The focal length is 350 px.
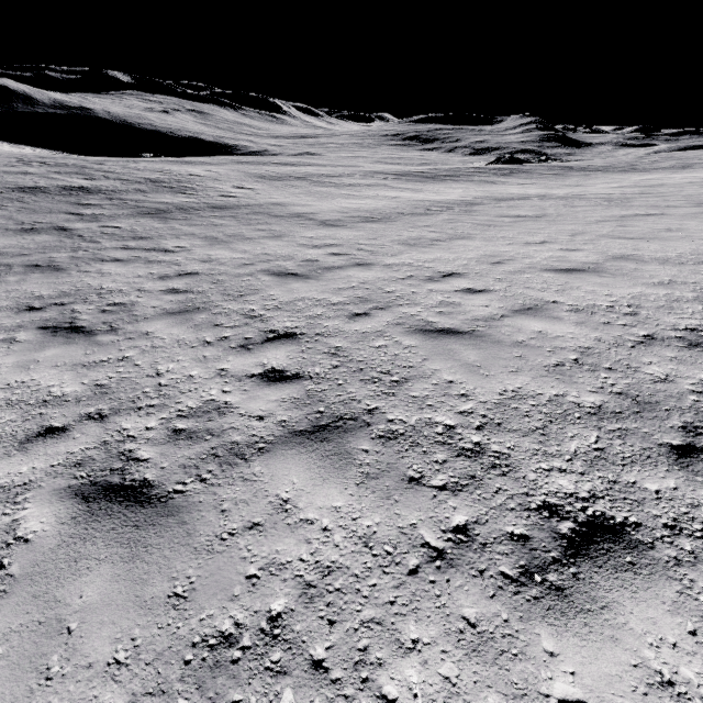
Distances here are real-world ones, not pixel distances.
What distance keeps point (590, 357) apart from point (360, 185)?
23894mm

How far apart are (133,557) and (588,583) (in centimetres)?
291

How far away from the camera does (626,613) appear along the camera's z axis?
6.48 ft

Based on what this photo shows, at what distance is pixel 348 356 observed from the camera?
460 cm

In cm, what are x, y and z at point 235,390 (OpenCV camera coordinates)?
(-134, 45, 406)

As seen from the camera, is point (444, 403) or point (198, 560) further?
point (444, 403)

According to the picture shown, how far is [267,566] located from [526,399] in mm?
2888

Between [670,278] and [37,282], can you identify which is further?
[37,282]

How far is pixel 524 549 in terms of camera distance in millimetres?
2320

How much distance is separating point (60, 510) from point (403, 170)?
1487 inches

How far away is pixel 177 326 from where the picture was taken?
5688 mm

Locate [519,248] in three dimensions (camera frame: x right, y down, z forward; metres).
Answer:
(4.34, -2.66, 9.12)

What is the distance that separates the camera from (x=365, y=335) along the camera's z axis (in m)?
5.09

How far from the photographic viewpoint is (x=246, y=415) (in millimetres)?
3654

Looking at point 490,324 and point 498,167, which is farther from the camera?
point 498,167

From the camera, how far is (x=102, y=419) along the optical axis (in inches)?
145

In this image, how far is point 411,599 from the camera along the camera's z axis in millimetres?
2105

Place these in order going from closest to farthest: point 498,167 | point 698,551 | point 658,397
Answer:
point 698,551 < point 658,397 < point 498,167

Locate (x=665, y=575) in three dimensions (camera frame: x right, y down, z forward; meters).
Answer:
(1.90, 1.36, 2.13)

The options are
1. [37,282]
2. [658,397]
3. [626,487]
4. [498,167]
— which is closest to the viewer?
[626,487]

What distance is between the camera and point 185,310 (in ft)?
20.6

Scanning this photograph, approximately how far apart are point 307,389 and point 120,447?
187cm

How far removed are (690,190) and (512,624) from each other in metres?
26.8
